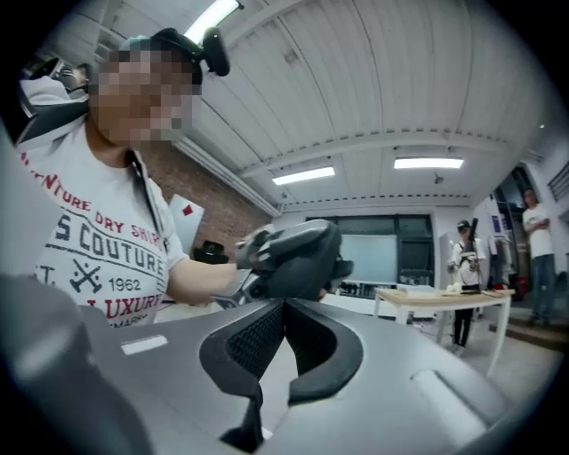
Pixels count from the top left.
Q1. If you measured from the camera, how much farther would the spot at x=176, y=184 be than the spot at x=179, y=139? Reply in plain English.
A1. Depth difference is 41 cm.

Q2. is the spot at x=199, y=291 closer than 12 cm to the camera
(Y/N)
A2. N

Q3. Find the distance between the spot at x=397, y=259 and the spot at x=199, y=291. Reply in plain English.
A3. Somewhere around 327 cm.

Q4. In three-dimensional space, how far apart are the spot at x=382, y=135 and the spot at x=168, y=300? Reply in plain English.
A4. Around 343 cm, point to point.

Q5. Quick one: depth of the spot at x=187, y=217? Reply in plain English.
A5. 183 cm or so.

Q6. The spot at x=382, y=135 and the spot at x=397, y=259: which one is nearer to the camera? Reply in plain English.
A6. The nearer one is the spot at x=382, y=135.

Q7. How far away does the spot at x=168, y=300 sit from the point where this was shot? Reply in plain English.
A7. The spot at x=168, y=300 sits about 128 cm away.

